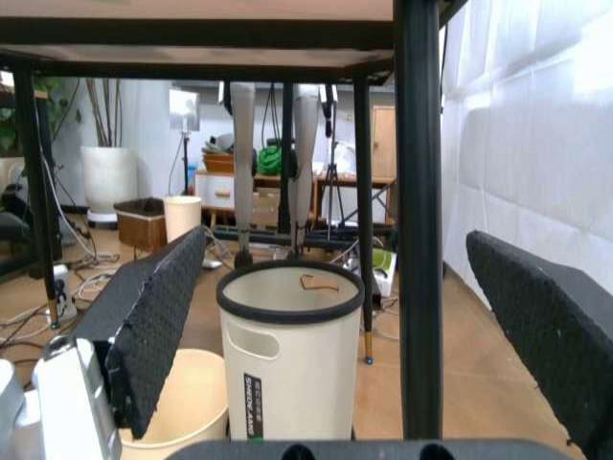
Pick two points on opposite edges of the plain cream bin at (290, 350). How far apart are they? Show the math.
Real size ≈ 18.7 cm
Edge pixels: (224, 350), (356, 350)
Size in pixels = 356 - 224 = 132 px
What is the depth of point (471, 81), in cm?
159.6
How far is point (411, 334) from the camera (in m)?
0.36
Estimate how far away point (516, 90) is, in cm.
119.5
